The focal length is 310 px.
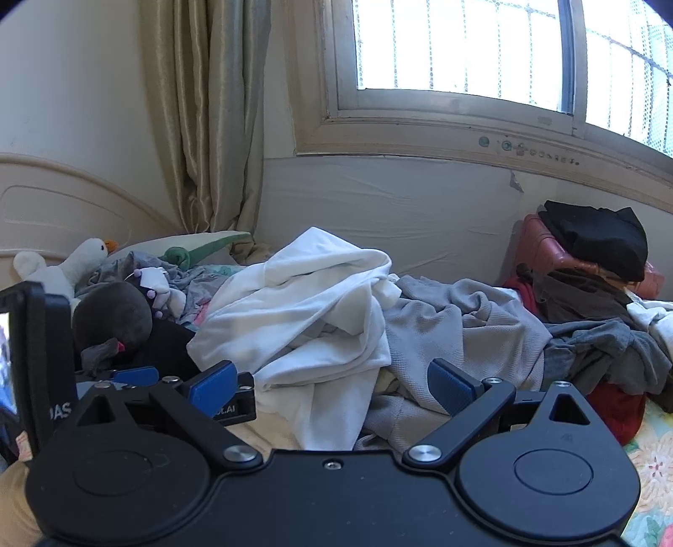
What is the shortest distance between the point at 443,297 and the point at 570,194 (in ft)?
2.167

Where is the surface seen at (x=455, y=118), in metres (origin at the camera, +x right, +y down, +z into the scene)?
(0.340, -0.469, 0.716)

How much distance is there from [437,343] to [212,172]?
2.487ft

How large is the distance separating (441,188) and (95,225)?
0.906 meters

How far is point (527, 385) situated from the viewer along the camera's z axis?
356 mm

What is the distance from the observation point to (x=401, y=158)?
80.6cm

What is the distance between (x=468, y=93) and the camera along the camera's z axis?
687 millimetres

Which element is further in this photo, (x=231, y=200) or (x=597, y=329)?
(x=231, y=200)

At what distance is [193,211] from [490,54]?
3.508 feet

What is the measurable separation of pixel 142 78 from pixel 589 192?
139.3 centimetres

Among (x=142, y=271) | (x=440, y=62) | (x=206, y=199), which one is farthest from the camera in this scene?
(x=206, y=199)

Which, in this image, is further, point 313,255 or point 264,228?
point 264,228

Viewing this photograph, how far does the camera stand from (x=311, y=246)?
0.457 m

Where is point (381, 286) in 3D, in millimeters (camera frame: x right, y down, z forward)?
(66, -4, 405)

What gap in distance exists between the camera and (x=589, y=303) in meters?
0.439

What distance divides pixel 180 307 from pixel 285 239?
0.573 metres

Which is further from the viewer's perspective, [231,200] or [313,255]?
[231,200]

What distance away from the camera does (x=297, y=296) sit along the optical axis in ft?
1.321

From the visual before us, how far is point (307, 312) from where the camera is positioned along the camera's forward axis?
0.373 metres

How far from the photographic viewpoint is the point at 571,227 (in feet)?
1.842

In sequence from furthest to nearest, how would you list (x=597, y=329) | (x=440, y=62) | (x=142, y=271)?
(x=440, y=62)
(x=142, y=271)
(x=597, y=329)

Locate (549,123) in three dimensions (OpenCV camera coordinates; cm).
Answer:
(62.5, -47.5, 64.0)

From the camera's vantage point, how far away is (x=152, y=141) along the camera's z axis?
780mm
